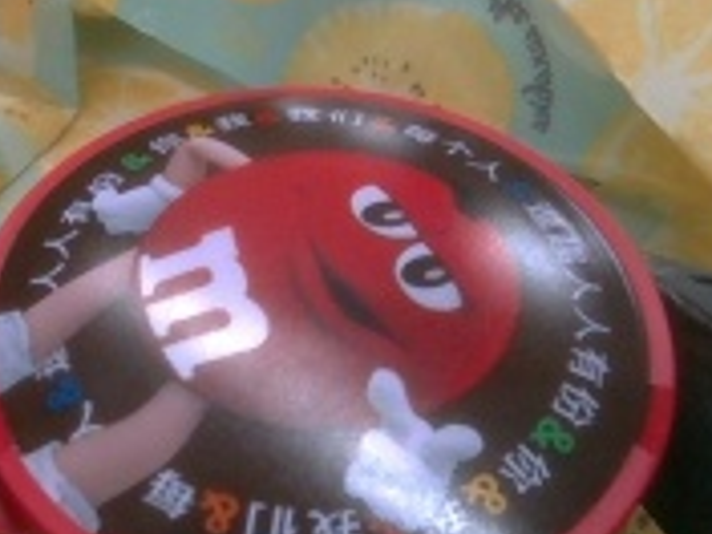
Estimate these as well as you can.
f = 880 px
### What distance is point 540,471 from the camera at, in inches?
3.0 in

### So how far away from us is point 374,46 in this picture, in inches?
7.0 in

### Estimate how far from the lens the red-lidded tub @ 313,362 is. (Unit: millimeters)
78 mm

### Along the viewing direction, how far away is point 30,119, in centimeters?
18.8 cm

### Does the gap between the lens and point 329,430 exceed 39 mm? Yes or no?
yes

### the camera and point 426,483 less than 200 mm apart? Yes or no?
yes

